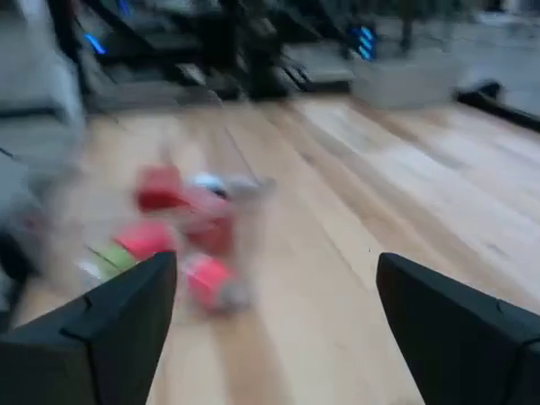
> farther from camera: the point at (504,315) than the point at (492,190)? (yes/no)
no
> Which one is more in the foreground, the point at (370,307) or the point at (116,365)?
The point at (116,365) is nearer.
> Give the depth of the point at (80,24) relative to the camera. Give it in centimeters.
Somewhere near 60.2 centimetres.
